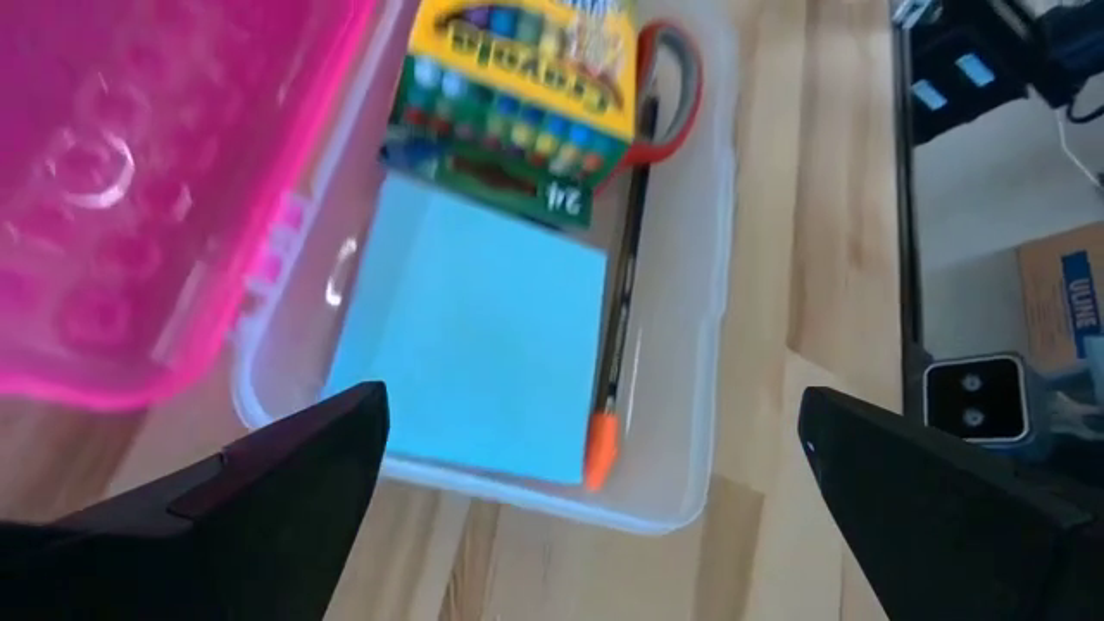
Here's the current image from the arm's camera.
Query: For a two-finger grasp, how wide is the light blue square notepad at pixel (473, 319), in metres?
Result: 0.076 m
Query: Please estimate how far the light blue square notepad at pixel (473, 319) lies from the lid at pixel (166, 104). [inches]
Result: 4.0 in
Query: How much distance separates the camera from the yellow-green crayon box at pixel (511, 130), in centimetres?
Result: 17.3 cm
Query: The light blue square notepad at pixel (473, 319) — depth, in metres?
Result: 0.166 m
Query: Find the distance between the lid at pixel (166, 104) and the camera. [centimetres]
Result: 15.1 cm
